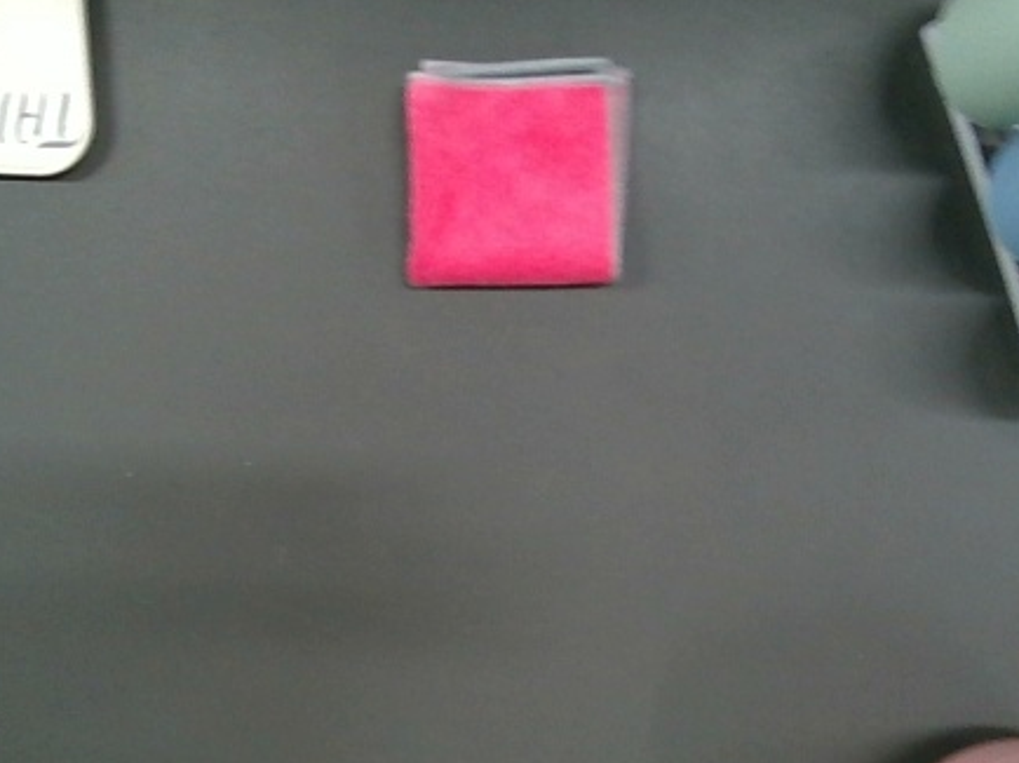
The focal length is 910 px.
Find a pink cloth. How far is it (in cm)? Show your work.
Location: (515, 142)
Edges: (517, 64), (517, 285)
Apparent size = 285 − 64 = 221 px
Real size ≈ 12.0 cm
Distance = focal length × real size ÷ apparent size = 910 × 12.0 ÷ 221 = 49.4 cm
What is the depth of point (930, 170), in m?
0.507
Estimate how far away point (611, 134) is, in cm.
49.8
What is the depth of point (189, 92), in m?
0.524
